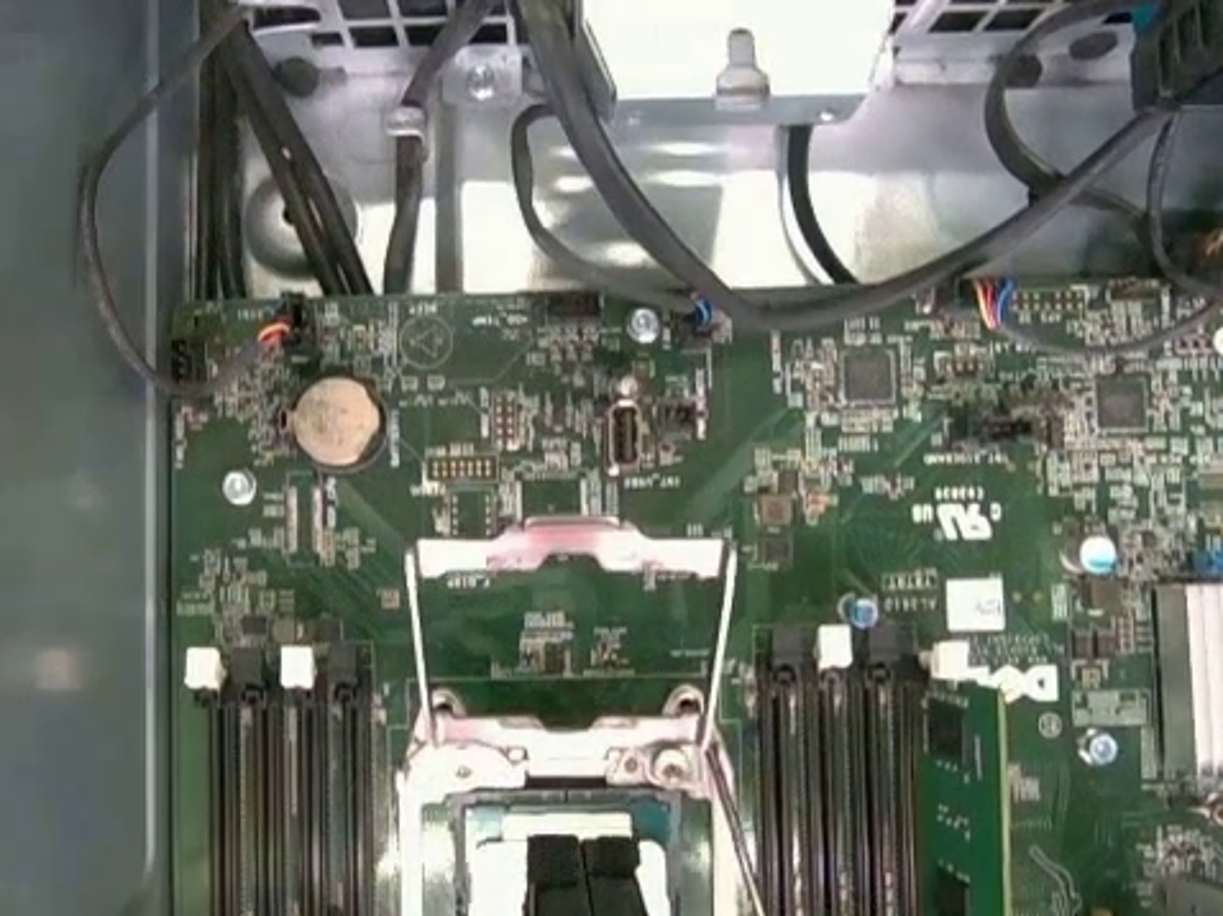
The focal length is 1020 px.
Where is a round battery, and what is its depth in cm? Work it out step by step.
Location: (341, 420)
Edge pixels: (311, 381), (365, 462)
Size in pixels = √((365 - 311)² + (462 - 381)²) = 97 px
Physical size ≈ 2.3 cm
Depth = focal length · physical size / size in pixels = 1020 · 2.3 / 97 = 24.2 cm
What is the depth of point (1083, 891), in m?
0.226
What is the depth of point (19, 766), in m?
0.172
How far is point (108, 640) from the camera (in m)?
0.209
